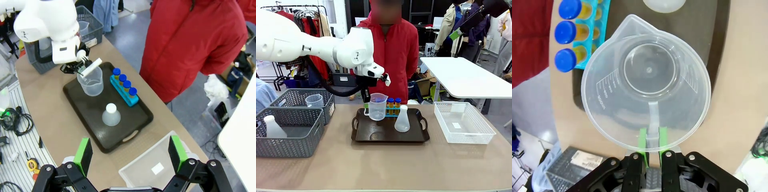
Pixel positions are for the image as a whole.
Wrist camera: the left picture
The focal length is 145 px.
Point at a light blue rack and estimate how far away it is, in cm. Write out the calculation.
Position in the image: (124, 96)
Endpoints: (111, 75), (135, 103)
Size in pixels = sqrt((135 - 111)^2 + (103 - 75)^2) = 37 px
Real size: about 17.6 cm
Distance = focal length * real size / size in pixels = 145 * 17.6 / 37 = 69.0 cm
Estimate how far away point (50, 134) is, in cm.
60.1
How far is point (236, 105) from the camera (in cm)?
179.4
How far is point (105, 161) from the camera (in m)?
0.585
